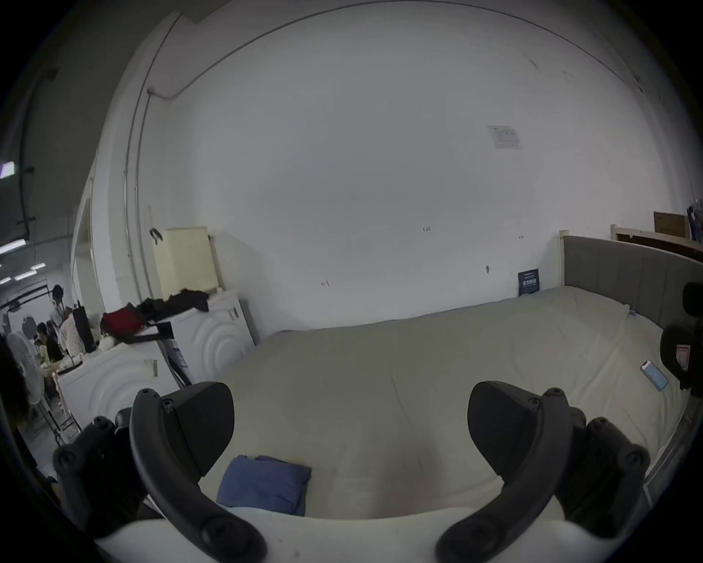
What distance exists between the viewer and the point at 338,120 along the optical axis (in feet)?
3.356

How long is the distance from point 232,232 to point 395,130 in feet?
4.169

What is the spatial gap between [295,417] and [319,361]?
1.058 ft

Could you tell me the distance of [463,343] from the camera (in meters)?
0.724

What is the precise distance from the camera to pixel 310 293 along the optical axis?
1.291 metres

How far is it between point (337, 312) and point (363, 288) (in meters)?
0.226

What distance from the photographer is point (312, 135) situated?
107.1cm

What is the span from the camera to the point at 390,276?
46.28 inches

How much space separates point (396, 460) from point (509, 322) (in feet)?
2.499

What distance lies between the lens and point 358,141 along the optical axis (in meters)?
1.039

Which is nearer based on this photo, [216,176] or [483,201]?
[483,201]

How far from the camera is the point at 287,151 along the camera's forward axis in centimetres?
111.9

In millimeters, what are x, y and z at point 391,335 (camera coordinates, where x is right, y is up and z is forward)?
(188, -252, 949)

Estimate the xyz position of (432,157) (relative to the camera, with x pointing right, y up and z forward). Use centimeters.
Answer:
(45.6, 70.9, 98.6)

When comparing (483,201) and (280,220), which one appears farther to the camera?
(280,220)

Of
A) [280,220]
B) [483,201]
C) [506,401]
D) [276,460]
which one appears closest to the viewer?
[506,401]

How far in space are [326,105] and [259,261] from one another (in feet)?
3.702

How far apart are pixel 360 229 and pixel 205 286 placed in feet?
3.584

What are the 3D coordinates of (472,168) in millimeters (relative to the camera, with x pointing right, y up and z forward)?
(696, 656, 952)

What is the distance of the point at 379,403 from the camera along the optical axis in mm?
544

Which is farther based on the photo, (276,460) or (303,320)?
(303,320)

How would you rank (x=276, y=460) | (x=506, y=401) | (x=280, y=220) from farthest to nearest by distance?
(x=280, y=220), (x=276, y=460), (x=506, y=401)

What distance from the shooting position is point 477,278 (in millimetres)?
1084
